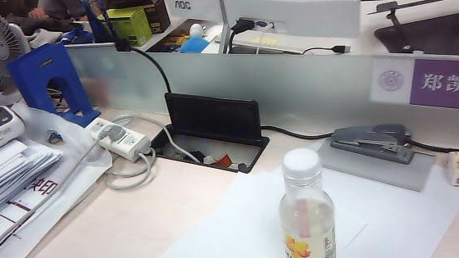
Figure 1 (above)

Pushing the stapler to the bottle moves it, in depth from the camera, closer
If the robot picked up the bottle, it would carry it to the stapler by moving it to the right in the frame.
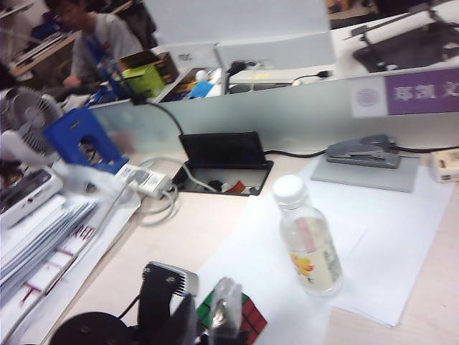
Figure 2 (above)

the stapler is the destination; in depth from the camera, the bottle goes farther
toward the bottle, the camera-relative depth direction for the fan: closer
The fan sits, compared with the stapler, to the left in the photo.
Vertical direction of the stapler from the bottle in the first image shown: up
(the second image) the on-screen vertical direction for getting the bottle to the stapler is up
